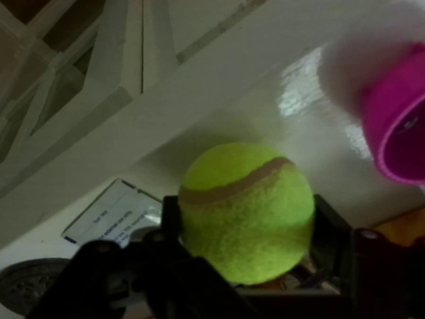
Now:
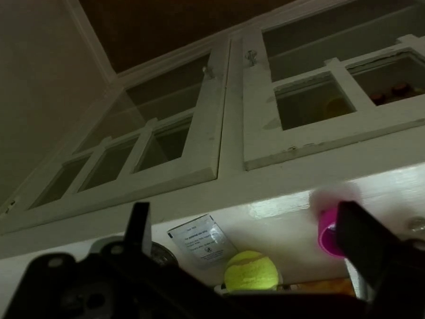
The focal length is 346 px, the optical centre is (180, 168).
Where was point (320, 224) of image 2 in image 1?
[367, 122]
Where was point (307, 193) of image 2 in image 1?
[315, 56]
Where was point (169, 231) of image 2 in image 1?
[65, 234]
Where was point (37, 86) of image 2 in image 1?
out of view
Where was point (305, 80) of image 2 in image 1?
out of view
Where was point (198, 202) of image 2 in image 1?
[99, 158]
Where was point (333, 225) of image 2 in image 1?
[405, 112]
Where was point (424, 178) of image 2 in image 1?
out of view
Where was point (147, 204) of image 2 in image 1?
on the gripper
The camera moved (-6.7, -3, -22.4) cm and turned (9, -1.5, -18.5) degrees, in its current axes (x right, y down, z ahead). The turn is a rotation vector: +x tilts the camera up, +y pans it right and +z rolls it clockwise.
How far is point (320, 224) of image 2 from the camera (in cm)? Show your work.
In image 1: (367, 122)
Lens distortion: small
Without the rotation = (367, 122) rotated by (-9, 1.5, 18.5) degrees = (376, 240)
Disparity in x = 376 - 320 = 56 px
Pixels from centre = 376 - 180 = 196 px
Depth = (focal length * move right - pixels from centre * move ahead) / disparity = (346 * (-6.7) - 196 * (-22.4)) / 56 = (-2318.2 - (-4390.4)) / 56 = 2072.2 / 56 = 37.0 cm
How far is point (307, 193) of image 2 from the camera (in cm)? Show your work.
In image 1: (315, 56)
Lens distortion: small
Without the rotation = (315, 56) rotated by (-9, 1.5, 18.5) degrees = (341, 160)
Disparity in x = 341 - 307 = 34 px
Pixels from centre = 341 - 180 = 161 px
Depth = (focal length * move right - pixels from centre * move ahead) / disparity = (346 * (-6.7) - 161 * (-22.4)) / 34 = (-2318.2 - (-3606.4)) / 34 = 1288.2 / 34 = 37.9 cm
